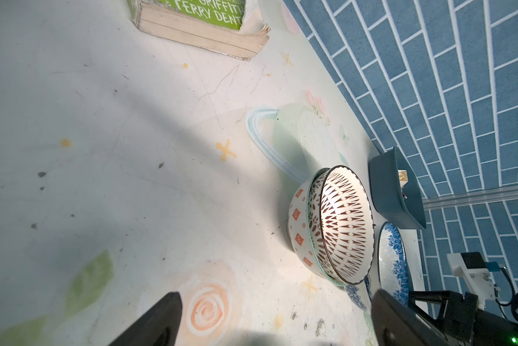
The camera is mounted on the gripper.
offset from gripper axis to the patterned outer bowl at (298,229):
Right by 2 cm, down by 4 cm.
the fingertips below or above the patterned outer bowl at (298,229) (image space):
Below.
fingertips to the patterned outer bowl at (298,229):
10 cm.
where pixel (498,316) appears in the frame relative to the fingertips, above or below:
Below.
